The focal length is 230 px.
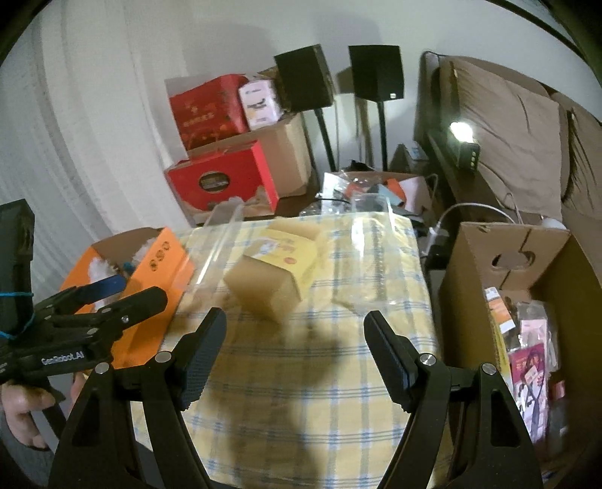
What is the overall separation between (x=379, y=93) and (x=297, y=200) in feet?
1.59

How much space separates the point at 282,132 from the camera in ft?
2.10

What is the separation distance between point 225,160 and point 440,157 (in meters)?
0.63

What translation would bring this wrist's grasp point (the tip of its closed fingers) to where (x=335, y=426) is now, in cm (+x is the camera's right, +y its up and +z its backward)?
(3.6, -12.8, -3.8)

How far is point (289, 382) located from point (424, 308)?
0.17 m

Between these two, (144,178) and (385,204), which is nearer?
(385,204)

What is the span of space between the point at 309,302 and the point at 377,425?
0.17m

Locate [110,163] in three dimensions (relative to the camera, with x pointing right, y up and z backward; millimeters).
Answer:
(-455, 214, -409)

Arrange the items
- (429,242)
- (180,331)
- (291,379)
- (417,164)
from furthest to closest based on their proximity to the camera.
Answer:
(417,164)
(429,242)
(180,331)
(291,379)

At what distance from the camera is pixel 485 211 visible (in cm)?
33.6

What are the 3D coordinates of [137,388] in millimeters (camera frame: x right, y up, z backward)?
(-56, -49, -57)

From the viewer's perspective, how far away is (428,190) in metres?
0.63

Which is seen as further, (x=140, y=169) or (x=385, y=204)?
(x=140, y=169)

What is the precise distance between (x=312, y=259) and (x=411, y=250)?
5.96 inches

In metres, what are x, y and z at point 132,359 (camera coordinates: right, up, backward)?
(-0.201, -0.136, -0.210)

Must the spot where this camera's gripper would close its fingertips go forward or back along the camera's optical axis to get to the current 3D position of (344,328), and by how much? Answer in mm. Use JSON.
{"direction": "forward", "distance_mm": 114}

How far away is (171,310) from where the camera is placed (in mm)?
298

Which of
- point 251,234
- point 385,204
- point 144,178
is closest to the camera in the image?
point 385,204

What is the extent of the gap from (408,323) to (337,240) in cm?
16.5

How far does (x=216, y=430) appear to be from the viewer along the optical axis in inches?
6.97

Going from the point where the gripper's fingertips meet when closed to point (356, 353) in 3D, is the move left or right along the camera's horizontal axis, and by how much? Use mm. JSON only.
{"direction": "right", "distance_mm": 63}

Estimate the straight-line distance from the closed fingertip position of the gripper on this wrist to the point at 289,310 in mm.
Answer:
145

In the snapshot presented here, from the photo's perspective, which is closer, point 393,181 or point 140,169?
point 140,169

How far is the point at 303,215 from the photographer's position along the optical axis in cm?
57.7

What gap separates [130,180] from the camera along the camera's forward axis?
482mm

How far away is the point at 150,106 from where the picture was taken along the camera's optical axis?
0.55 m

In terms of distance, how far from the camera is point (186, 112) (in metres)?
0.59
